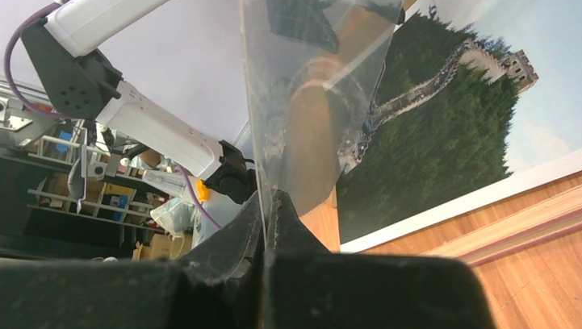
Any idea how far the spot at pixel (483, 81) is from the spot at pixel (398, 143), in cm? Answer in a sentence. The distance is about 11.6 centimeters.
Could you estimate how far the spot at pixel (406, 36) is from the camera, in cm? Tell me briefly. Around 46.6 centimeters.
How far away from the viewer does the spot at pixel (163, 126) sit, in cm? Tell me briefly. 51.8 centimeters.
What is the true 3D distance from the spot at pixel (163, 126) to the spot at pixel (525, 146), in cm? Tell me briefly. Roughly 45.2 centimeters in a straight line.
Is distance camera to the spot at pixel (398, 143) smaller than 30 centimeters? no
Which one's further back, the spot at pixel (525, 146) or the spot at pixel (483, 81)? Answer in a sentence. The spot at pixel (483, 81) is farther.
